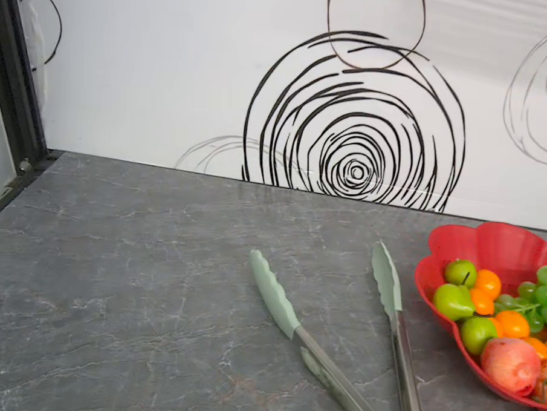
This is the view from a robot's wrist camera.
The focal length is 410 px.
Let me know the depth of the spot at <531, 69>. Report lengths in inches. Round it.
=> 20 inches
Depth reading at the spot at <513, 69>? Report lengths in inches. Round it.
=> 20 inches
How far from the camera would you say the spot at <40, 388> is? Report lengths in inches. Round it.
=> 12 inches
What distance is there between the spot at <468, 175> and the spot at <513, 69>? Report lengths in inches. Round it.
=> 6 inches
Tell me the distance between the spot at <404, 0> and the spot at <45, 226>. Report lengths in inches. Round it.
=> 18 inches
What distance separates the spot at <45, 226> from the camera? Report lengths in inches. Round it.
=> 17 inches
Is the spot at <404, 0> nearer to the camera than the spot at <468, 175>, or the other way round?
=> The spot at <404, 0>
